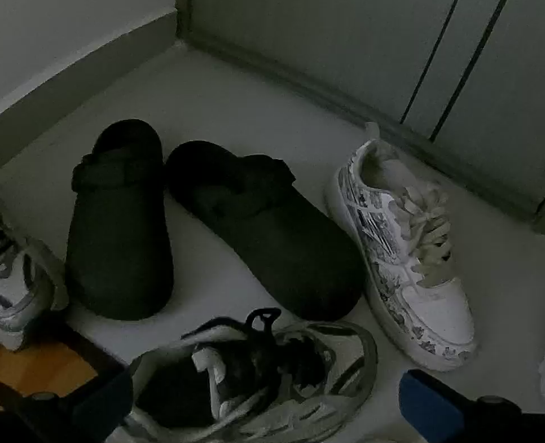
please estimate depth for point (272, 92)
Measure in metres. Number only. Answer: 0.702
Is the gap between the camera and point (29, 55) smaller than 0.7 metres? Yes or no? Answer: yes
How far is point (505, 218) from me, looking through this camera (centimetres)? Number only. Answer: 60.4
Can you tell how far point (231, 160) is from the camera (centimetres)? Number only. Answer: 49.7
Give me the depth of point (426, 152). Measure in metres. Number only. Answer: 0.615
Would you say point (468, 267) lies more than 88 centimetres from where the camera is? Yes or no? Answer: no
